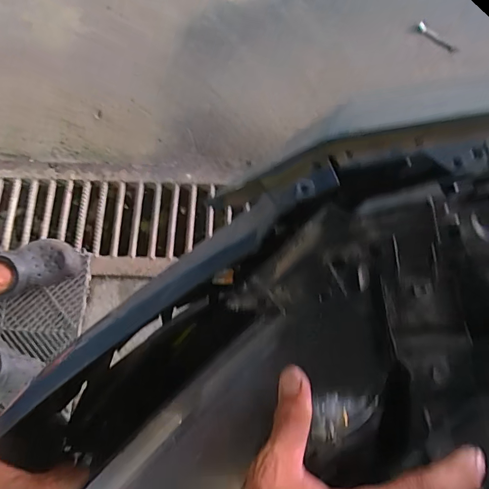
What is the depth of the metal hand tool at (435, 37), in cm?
118.1
